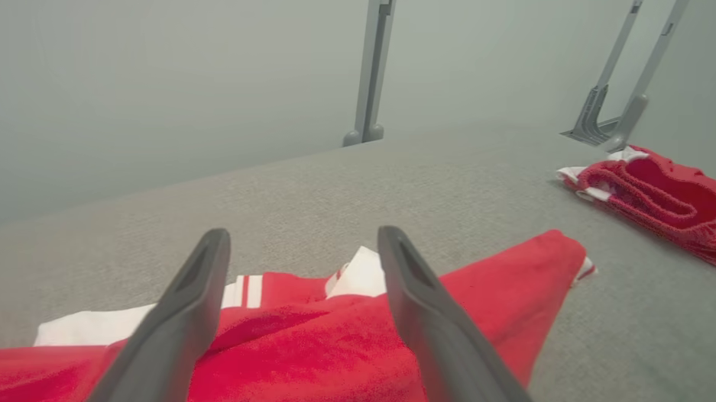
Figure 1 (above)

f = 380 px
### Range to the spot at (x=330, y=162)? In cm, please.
42.8

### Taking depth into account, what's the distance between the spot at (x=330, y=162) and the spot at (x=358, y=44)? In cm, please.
39.1

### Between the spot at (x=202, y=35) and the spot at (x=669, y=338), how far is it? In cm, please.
62.1

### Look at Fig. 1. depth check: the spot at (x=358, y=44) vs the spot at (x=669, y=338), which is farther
spot at (x=358, y=44)

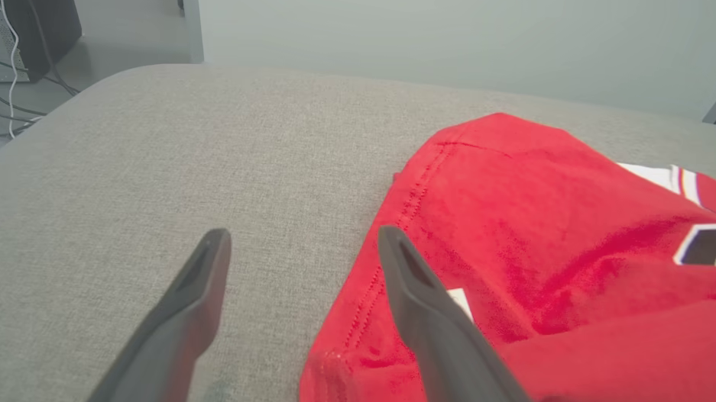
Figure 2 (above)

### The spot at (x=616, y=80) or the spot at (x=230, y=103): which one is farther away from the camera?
spot at (x=616, y=80)

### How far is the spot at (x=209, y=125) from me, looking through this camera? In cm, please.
29.2

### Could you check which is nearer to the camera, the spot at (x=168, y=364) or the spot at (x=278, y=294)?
spot at (x=168, y=364)

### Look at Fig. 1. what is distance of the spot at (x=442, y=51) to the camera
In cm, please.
85.6

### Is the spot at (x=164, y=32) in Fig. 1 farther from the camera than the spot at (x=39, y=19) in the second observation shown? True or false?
false

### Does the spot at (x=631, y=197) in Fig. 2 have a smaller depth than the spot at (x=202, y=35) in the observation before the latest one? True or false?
true

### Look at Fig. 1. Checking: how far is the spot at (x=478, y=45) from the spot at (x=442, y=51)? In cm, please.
10.7

